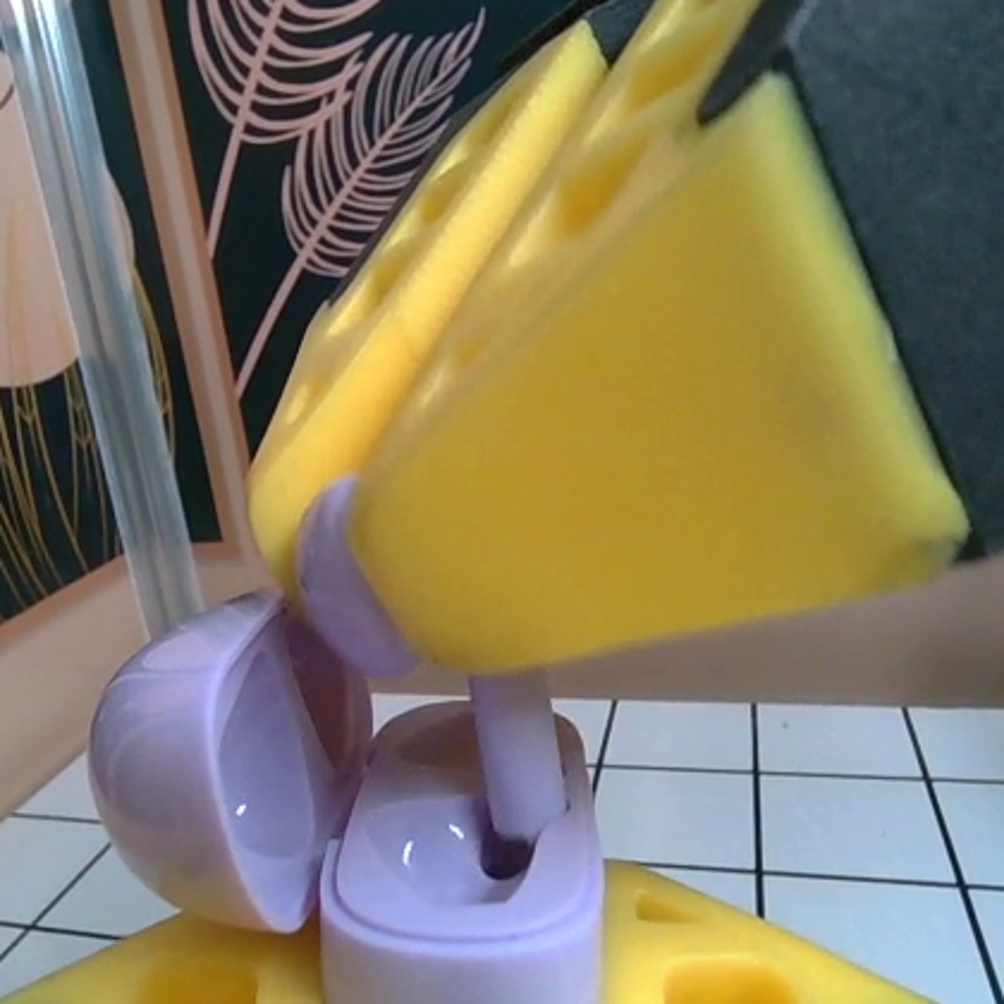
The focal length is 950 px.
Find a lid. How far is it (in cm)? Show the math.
Pixel: (228, 754)
Opposite edges: (171, 903), (282, 600)
Apparent size = sqrt((282 - 171)**2 + (903 - 600)**2) = 323 px
Physical size ~ 2.4 cm
Depth = focal length * physical size / apparent size = 950 * 2.4 / 323 = 7.1 cm
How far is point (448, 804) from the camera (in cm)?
7.5
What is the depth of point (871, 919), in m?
0.469
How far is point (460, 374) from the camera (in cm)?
6.4
